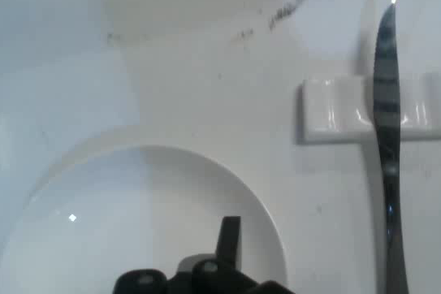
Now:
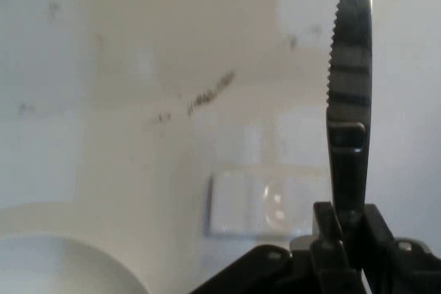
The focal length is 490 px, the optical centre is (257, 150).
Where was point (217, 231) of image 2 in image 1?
[311, 136]
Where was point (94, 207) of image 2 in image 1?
[189, 126]
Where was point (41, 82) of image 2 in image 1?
[126, 11]
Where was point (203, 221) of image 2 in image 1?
[296, 131]
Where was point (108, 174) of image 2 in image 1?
[199, 93]
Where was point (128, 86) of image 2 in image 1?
[209, 7]
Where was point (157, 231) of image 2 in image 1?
[252, 144]
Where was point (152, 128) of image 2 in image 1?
[236, 46]
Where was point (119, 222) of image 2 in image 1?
[215, 138]
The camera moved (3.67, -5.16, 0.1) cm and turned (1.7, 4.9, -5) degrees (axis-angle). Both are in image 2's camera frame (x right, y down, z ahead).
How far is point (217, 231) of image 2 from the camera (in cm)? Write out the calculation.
Same point in image 1: (311, 136)
Lens distortion: small
Corrected for the turn = (311, 136) rotated by (-1.7, -4.9, 5) degrees = (269, 153)
Disparity in y = 153 - 231 = -78 px
Pixels from centre = 153 - 150 = 3 px
Depth = (focal length * move down - pixels from centre * move ahead) / disparity = (490 * (-5.16) - 3 * 0.1) / (-78) = (-2528.4 - 0.3) / (-78) = -2528.7 / (-78) = 32.4 cm
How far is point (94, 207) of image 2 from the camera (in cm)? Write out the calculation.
Same point in image 1: (189, 126)
Lens distortion: small
Corrected for the turn = (189, 126) rotated by (-1.7, -4.9, 5) degrees = (148, 133)
Disparity in y = 133 - 207 = -74 px
Pixels from centre = 133 - 150 = -17 px
Depth = (focal length * move down - pixels from centre * move ahead) / disparity = (490 * (-5.16) - (-17) * 0.1) / (-74) = (-2528.4 - (-1.7)) / (-74) = -2526.7 / (-74) = 34.1 cm
